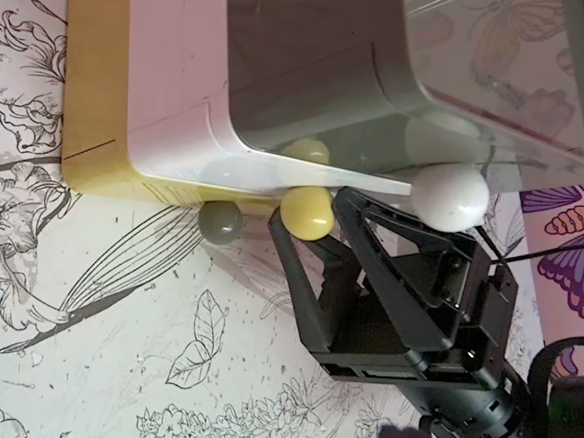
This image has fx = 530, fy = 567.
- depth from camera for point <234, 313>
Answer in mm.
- 402 mm.
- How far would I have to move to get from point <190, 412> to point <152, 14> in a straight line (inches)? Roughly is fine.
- 10 in.
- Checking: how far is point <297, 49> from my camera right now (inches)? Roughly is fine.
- 8 in.
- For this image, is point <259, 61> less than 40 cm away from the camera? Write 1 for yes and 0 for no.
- 1
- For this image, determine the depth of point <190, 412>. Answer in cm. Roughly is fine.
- 36 cm.
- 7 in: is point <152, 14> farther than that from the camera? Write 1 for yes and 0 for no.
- 1
